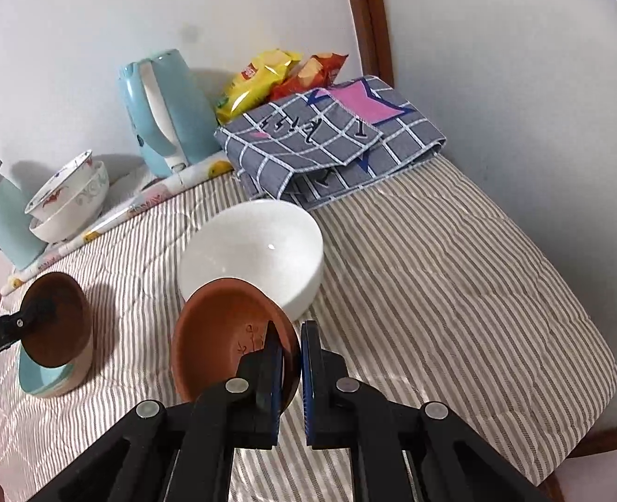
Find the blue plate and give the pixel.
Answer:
(38, 378)

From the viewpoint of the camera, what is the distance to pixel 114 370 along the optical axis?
0.757 ft

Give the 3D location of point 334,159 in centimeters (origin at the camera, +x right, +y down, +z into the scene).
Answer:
(3.2, -11.0, 33.3)

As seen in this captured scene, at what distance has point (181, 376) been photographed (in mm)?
107

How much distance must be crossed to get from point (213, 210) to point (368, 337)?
0.830ft

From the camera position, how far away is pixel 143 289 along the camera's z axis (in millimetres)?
295

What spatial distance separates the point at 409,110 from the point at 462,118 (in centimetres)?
14.7

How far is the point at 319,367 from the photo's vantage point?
88 millimetres

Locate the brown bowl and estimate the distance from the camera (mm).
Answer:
(57, 319), 146 mm

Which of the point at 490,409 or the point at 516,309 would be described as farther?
the point at 516,309

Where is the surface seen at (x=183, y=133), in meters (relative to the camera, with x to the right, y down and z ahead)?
(-0.186, -0.179, 0.379)

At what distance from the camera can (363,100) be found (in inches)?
14.20

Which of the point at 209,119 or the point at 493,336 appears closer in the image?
the point at 493,336

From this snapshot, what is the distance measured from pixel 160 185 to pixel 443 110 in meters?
0.508

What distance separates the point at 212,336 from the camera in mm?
121

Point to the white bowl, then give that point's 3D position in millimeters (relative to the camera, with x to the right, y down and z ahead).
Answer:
[254,256], at (-50, 5, 264)

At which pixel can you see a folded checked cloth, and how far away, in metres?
(332, 138), 0.352 metres

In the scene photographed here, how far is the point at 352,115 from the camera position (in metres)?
0.352

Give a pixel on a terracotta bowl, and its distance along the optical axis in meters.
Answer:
(230, 338), 0.123 meters

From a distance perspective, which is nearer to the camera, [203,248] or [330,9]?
[203,248]

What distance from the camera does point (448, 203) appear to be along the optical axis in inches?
11.77

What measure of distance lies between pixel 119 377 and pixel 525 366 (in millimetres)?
378
